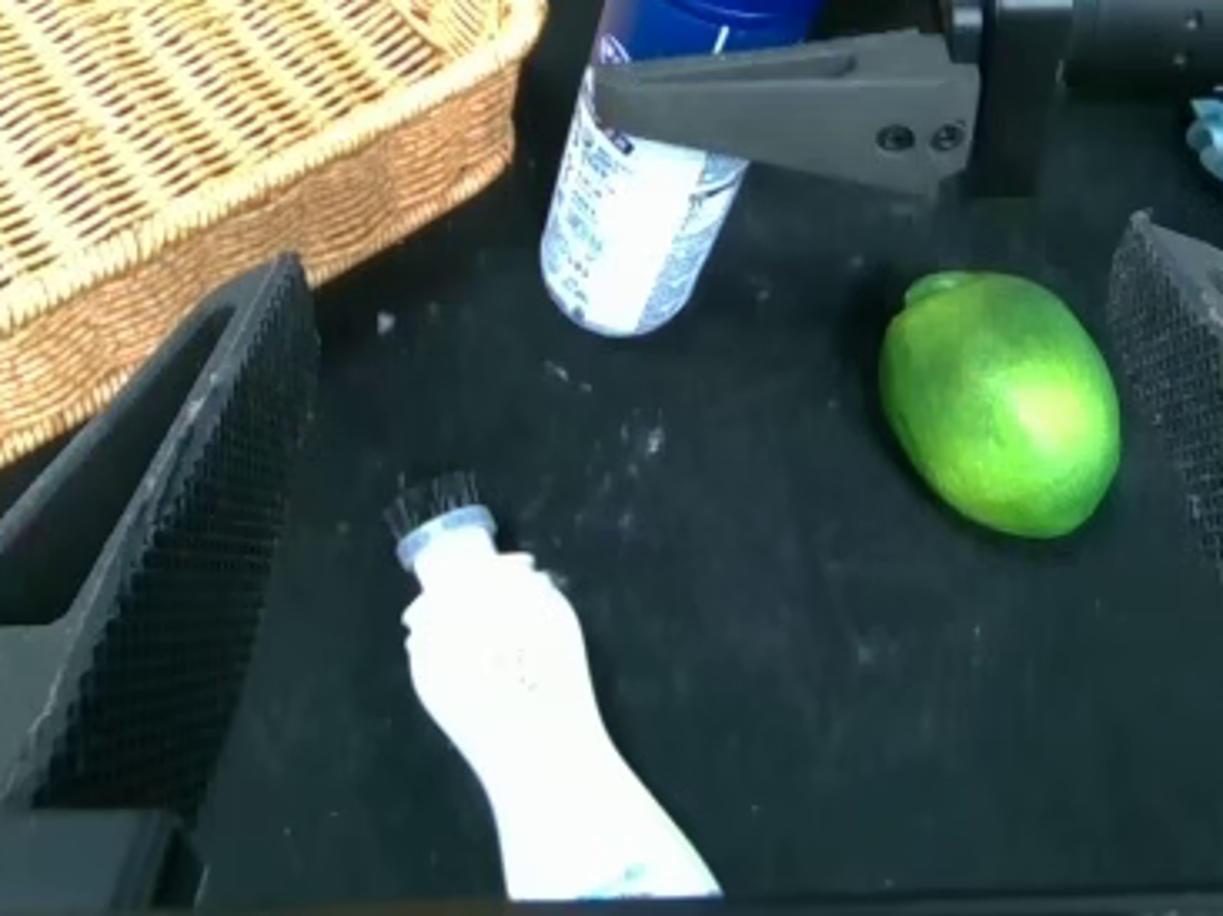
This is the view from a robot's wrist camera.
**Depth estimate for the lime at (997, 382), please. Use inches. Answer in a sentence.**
In this image, the depth of the lime at (997, 382) is roughly 11.8 inches.

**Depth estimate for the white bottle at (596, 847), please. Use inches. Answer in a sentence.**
In this image, the depth of the white bottle at (596, 847) is roughly 9.5 inches.

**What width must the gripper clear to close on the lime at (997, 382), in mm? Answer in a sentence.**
Width-wise, the lime at (997, 382) comes in at 66 millimetres.

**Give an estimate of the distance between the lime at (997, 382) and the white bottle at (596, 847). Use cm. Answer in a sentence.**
Measured in 3D, the distance from the lime at (997, 382) to the white bottle at (596, 847) is 16.0 centimetres.

